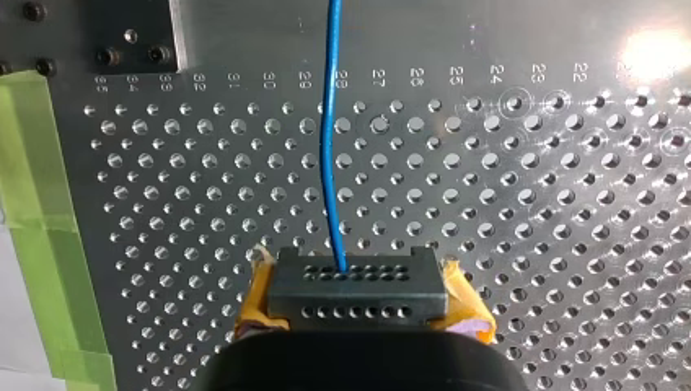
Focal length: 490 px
Going straight from the surface at <602, 269> to the surface at <204, 245> covers 23 centimeters.
From where the picture was taken, the surface at <7, 69> is about 29 centimeters away.
From the lens, the perforated desk @ <528, 202> is about 27 centimeters away.
The surface at <74, 188> sits 31 centimeters from the camera.
The surface at <634, 331> lies at roughly 29 centimeters from the camera.
The direct distance between the surface at <74, 188> and the perforated desk @ <528, 202> works out to 27 centimeters.
